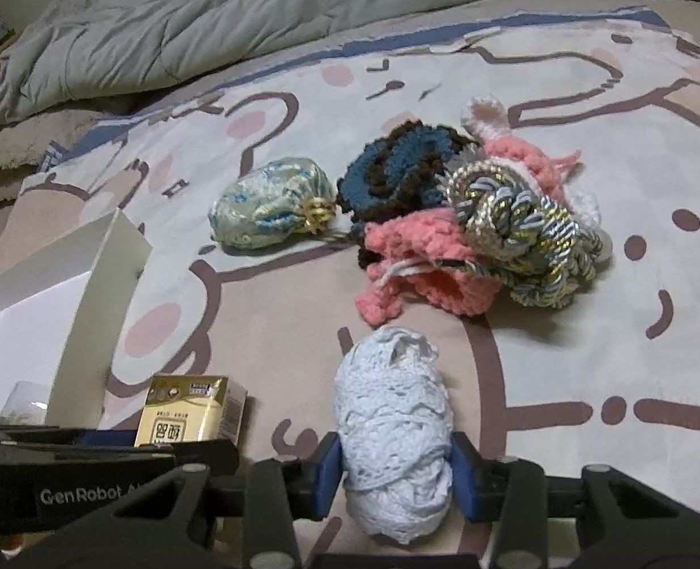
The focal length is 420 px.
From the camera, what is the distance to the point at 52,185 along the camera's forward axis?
50.2cm

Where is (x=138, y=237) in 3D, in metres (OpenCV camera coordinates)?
(-0.179, -0.044, 0.324)

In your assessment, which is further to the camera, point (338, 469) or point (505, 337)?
point (505, 337)

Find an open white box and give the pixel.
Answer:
(79, 296)

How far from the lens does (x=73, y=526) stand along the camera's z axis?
0.054 meters

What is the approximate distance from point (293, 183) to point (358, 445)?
18.8cm

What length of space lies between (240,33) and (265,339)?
53.6cm

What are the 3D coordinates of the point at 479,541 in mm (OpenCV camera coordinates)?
(50, 102, 140)

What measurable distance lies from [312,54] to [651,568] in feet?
1.853

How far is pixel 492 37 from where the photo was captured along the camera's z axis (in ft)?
1.177

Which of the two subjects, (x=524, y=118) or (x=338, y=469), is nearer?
(x=338, y=469)

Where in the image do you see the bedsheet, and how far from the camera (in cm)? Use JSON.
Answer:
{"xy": [673, 296], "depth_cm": 16.9}

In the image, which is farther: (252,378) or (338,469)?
(252,378)

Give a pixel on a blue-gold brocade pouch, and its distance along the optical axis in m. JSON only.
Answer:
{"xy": [271, 208], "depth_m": 0.261}

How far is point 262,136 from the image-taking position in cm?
37.2

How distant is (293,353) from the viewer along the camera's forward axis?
225mm

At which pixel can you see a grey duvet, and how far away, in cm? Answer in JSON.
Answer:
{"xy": [220, 7], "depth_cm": 54.7}

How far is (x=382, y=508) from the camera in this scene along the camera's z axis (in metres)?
0.112

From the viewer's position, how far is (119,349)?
10.79 inches

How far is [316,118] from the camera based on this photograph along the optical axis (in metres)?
0.363

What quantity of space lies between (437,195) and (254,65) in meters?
0.472
